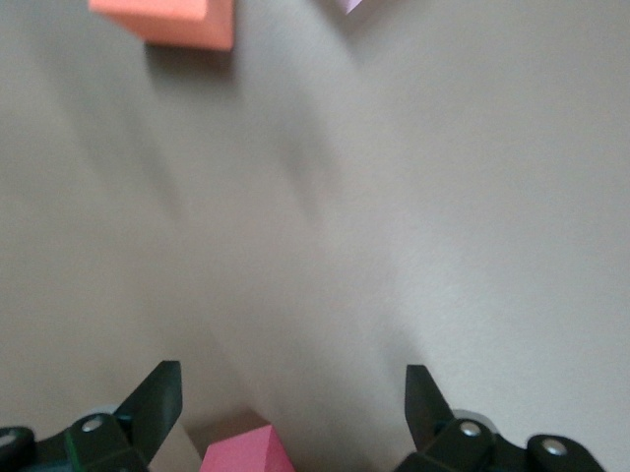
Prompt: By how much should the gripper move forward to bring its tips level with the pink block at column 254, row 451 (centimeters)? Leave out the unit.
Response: 11.8

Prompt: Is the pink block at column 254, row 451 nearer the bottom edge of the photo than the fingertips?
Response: yes

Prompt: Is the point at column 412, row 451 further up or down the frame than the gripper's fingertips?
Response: down

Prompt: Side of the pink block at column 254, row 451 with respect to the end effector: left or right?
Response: left

